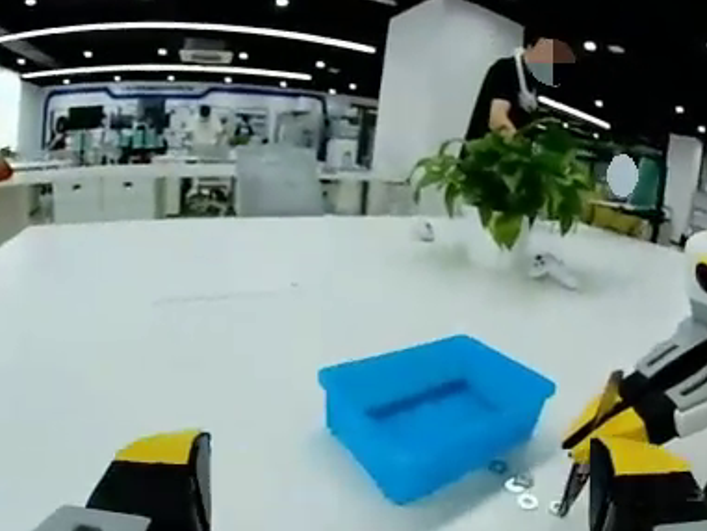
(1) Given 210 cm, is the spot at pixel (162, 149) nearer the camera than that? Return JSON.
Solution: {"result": false}
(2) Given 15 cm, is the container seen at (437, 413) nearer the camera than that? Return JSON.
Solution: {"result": false}
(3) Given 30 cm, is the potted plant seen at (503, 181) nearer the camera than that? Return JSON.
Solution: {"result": false}
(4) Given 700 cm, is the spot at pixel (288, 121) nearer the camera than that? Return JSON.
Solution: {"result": true}
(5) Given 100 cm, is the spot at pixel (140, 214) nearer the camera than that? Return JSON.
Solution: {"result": false}
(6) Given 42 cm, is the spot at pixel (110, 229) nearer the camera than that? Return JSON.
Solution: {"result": false}
